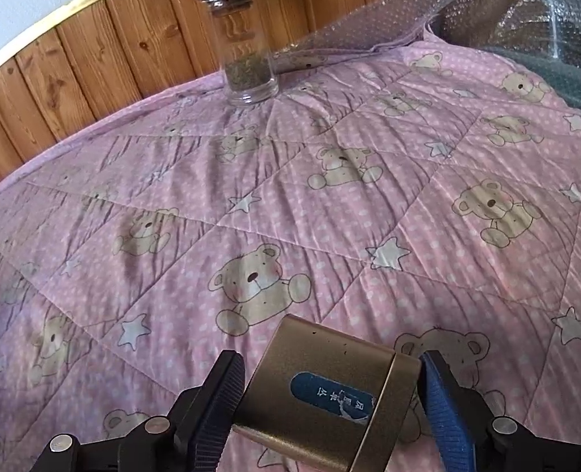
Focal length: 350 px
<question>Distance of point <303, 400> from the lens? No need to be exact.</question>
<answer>About 10 cm</answer>
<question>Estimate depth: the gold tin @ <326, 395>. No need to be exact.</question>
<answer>About 10 cm</answer>
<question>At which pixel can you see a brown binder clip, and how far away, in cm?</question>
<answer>Not found</answer>
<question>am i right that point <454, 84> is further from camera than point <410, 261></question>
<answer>Yep</answer>
